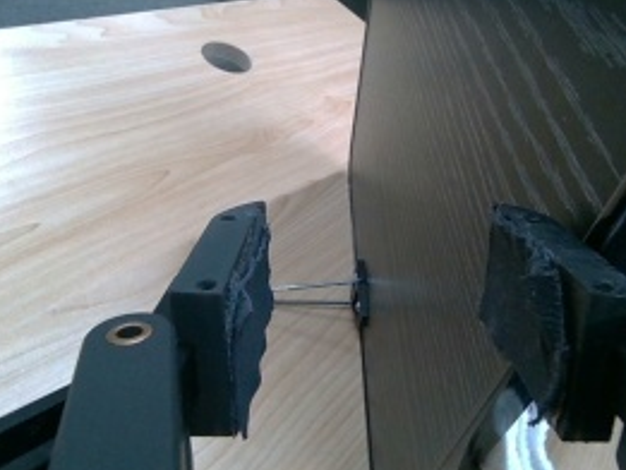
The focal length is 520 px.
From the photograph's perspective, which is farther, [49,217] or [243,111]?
[243,111]

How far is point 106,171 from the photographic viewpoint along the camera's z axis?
36.1 centimetres

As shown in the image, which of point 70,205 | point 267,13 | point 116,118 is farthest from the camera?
point 267,13

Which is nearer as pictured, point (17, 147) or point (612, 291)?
point (612, 291)

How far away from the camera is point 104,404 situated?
6.1 cm

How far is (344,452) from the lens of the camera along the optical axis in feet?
0.959

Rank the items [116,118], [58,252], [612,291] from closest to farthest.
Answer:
[612,291]
[58,252]
[116,118]

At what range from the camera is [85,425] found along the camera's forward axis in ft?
0.190

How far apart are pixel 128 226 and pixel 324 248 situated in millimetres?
138

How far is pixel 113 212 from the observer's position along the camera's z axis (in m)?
0.340

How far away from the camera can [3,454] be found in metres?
0.067

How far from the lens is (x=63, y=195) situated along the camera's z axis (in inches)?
13.20

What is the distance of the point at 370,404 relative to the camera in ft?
0.994

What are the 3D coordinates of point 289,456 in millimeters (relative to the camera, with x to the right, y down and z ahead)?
(-13, 119, 279)

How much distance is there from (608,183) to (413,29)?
0.651ft

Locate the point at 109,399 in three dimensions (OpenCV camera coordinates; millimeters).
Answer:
(-24, 19, 61)

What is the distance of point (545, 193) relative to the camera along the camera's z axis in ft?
0.351

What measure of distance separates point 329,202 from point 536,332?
1.124 ft

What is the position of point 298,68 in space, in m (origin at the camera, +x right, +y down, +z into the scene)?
(-0.014, -0.172, 0.539)

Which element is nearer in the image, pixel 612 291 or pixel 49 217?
pixel 612 291

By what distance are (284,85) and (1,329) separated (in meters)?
0.337

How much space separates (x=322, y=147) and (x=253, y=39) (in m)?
0.163

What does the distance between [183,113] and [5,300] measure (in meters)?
0.208
